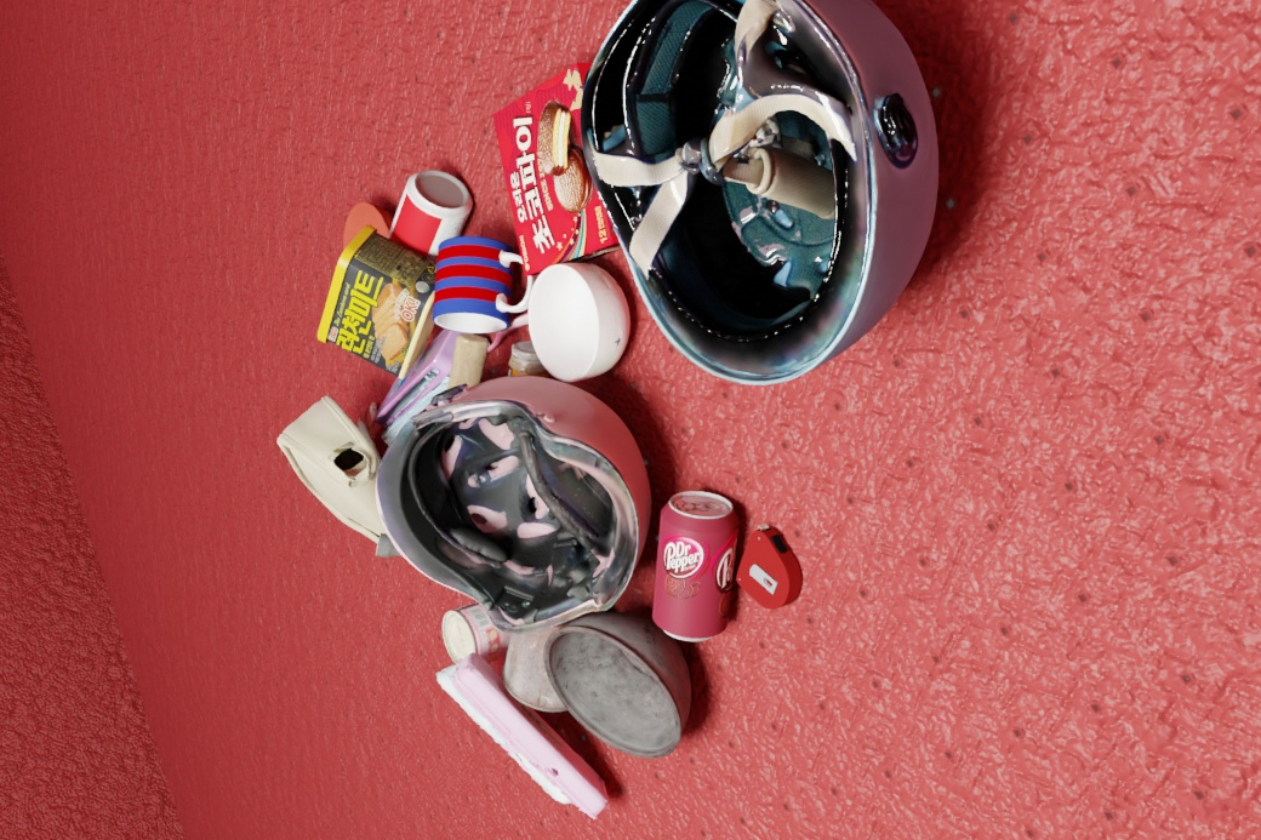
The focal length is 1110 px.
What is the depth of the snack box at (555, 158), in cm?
98.5
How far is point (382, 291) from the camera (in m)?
1.118
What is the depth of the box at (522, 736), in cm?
114.7
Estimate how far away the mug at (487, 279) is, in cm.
107.5
